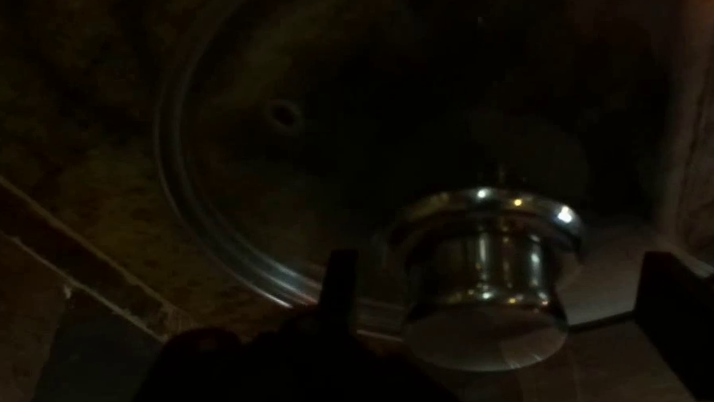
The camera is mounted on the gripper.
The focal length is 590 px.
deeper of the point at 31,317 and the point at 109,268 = The point at 109,268.
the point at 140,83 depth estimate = 0.166 m.
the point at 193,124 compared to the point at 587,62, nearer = The point at 587,62.
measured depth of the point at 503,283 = 0.150 m.
